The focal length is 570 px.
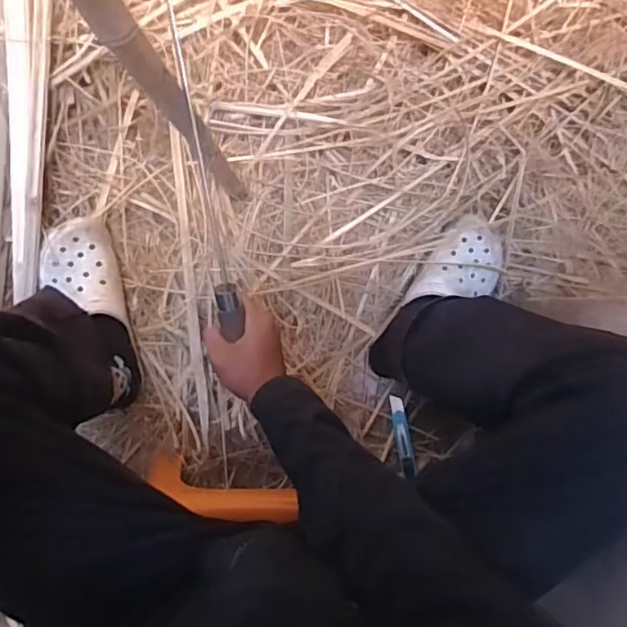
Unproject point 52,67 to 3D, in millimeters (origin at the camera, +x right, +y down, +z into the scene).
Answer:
(-335, -316, 727)

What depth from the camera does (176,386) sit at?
2.684ft

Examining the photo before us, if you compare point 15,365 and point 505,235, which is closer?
point 15,365

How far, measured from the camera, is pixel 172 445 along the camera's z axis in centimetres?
78.8

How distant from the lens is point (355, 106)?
791 millimetres

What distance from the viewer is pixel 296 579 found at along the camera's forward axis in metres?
0.473

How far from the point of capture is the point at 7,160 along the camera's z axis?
0.726 m

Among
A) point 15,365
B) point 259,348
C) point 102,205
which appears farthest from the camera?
point 102,205

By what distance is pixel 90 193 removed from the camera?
0.784 m

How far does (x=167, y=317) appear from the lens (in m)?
0.771

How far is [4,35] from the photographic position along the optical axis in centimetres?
71.1

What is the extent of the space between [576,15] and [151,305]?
0.717m

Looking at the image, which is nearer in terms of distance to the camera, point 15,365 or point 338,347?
point 15,365

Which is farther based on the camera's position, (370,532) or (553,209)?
(553,209)

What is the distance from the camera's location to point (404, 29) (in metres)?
0.792

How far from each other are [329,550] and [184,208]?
1.633ft

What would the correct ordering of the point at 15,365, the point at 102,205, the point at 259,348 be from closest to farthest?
1. the point at 15,365
2. the point at 259,348
3. the point at 102,205

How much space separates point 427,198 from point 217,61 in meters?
0.350

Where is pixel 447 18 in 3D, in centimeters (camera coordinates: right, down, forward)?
(18.6, -40.9, 78.5)

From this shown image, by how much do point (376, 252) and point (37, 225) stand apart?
0.462m

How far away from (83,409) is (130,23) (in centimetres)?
37.8

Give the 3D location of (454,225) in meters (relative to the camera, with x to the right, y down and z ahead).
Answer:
(0.202, -0.127, 0.814)

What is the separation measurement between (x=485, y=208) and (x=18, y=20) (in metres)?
0.676
